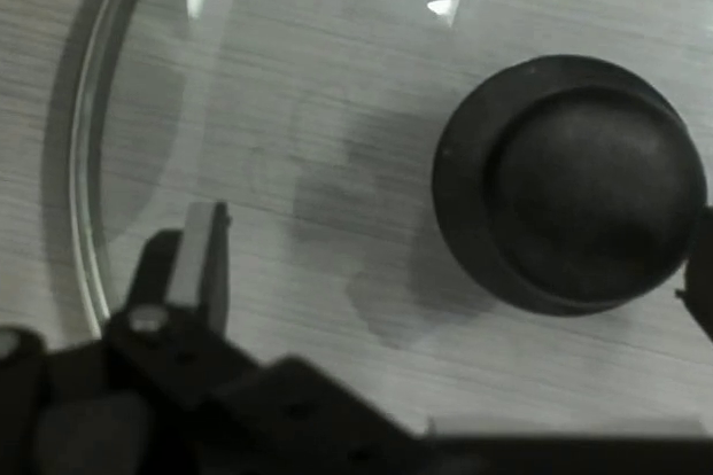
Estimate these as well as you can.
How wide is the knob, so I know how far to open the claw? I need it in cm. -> 5.7 centimetres
